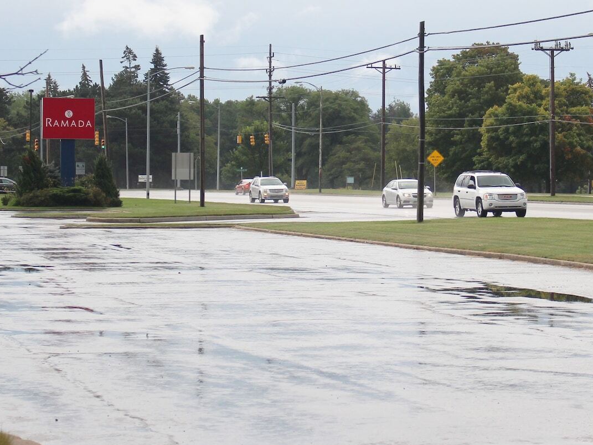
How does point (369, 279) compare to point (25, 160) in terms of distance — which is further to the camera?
point (25, 160)

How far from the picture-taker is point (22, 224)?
4569 centimetres

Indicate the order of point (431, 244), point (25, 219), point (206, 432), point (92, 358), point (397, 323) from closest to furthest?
point (206, 432), point (92, 358), point (397, 323), point (431, 244), point (25, 219)

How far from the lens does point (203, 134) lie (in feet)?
198

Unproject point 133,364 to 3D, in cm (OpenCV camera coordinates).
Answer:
(-160, 139, 1118)

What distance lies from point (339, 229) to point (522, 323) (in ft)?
76.1

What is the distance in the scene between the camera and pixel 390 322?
47.6 feet

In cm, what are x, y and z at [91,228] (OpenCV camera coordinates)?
(-770, 21, 4265)

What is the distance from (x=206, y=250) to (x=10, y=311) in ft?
43.9

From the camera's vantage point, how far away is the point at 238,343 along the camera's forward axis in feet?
41.6

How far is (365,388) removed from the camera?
9913 millimetres

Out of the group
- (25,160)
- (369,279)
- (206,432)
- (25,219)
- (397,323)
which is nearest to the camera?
(206,432)

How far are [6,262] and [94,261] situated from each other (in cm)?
191

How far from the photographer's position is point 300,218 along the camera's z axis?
48.9m

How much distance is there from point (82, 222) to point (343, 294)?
31408 mm

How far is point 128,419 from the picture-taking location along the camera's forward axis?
28.3 feet

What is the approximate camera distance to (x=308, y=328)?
14.0m

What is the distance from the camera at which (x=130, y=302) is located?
16873 millimetres

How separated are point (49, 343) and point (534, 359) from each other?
5303 mm

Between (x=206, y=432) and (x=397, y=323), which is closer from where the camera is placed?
(x=206, y=432)

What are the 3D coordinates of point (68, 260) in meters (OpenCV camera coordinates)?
(-5.17, 0.86, 25.86)

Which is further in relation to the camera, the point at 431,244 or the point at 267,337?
the point at 431,244

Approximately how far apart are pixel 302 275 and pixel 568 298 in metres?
6.00
